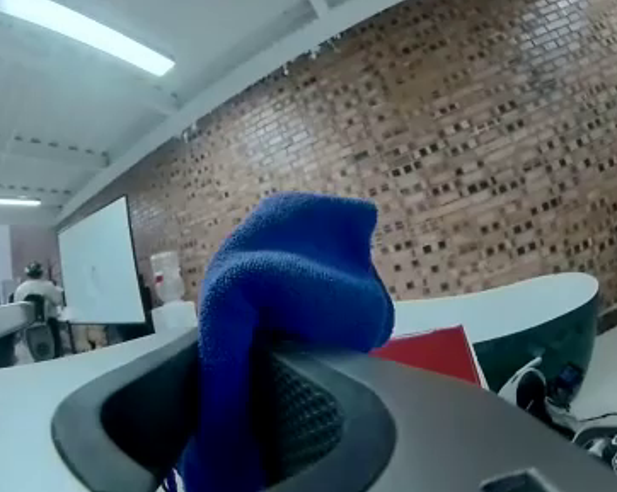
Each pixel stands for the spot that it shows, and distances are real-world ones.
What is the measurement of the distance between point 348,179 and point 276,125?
29.55 inches

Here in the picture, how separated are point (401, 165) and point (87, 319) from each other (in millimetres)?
2814

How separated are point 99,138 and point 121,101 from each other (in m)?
0.861

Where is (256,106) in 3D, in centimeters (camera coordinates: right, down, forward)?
(-40.4, -121.6, 200.5)

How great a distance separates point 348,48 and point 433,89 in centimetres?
72.6

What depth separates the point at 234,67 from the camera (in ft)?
7.369

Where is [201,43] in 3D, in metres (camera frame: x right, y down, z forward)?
(-0.876, -1.868, 1.764)

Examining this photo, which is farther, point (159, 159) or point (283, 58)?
point (159, 159)

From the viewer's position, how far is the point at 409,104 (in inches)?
64.98

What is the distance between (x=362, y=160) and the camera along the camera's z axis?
1.787 m

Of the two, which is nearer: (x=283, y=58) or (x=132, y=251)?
(x=132, y=251)

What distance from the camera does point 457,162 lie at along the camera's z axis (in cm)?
160.5

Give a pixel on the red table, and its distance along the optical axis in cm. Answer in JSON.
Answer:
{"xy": [437, 356], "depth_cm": 72.8}

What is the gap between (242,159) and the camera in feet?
6.854

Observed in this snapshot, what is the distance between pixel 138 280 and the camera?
153.8 cm

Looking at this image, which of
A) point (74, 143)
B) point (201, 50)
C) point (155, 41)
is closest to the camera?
point (155, 41)

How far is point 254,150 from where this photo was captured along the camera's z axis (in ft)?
6.716

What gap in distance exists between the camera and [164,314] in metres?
2.067

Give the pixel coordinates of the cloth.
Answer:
(283, 308)
